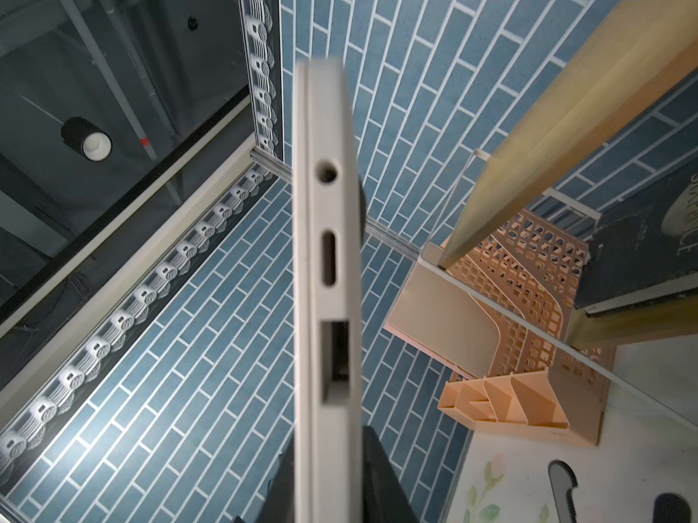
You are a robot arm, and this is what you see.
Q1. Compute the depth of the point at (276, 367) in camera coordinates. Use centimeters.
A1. Somewhere near 73.0 centimeters.

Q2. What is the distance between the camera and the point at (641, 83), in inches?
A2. 6.3 inches, roughly.

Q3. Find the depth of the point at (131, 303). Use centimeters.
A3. It's about 68.3 centimeters away.

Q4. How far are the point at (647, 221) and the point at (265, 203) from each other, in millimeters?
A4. approx 801 millimeters

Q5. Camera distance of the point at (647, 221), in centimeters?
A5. Estimated at 33.0 centimeters.

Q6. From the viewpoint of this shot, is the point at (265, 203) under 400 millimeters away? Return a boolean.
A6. false

